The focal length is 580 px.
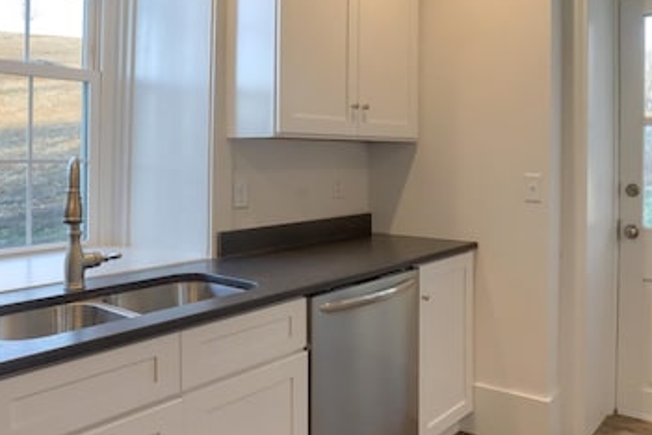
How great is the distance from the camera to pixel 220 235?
2371 mm

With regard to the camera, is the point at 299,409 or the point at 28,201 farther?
the point at 28,201

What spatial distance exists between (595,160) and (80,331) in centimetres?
213

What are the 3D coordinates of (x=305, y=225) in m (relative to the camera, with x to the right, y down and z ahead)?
(-0.08, 0.03, 2.71)

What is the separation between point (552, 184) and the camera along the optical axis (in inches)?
95.4

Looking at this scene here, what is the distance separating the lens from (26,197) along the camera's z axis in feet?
7.77

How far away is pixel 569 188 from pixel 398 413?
120cm

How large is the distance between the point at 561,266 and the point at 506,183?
0.46m

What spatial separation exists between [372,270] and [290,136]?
1.95 feet

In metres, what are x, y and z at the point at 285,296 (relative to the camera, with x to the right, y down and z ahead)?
(-0.11, 0.23, 1.82)

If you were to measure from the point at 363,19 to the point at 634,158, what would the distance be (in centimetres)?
147

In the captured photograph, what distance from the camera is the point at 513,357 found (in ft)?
8.48

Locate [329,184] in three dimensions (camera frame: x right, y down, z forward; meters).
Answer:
(0.03, -0.16, 2.86)

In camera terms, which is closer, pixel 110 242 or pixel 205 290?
pixel 205 290

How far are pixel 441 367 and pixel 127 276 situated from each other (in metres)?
1.29

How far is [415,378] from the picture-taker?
7.64 feet

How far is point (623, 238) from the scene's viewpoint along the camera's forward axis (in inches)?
107

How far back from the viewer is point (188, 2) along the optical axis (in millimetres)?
2344

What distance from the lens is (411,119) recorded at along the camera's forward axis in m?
2.75

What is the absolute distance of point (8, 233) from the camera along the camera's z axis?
2343mm
